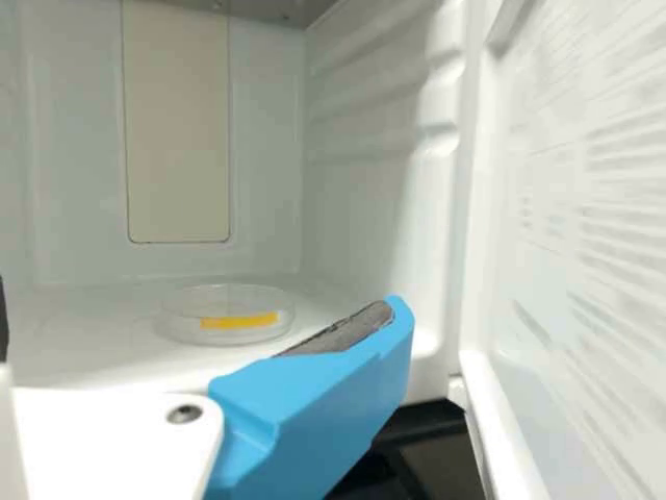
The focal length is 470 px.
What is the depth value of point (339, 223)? The z-distance from the camera to point (339, 223) is 17.2 inches.
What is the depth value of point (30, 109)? The z-distance from the camera to point (30, 109) is 16.7 inches.
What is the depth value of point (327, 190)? The z-distance from the camera to point (327, 190) is 18.0 inches.
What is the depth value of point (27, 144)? The z-distance from the camera to point (27, 144) is 16.7 inches.
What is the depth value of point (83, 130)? The z-distance from the camera to point (83, 130) is 17.4 inches.
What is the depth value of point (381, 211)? The z-distance from the camera to point (381, 211) is 14.4 inches.
